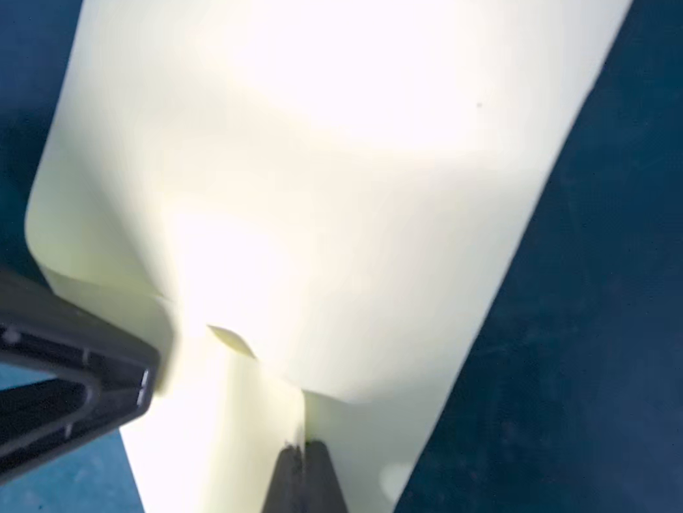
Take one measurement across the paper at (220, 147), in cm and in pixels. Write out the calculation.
Physical span ≈ 10.0 cm
Edges: (66, 76), (501, 277)
Apparent span = √((501 − 66)² + (277 − 76)²) = 479 px
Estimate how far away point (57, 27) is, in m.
0.101
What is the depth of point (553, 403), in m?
0.083
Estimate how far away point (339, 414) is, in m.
0.091
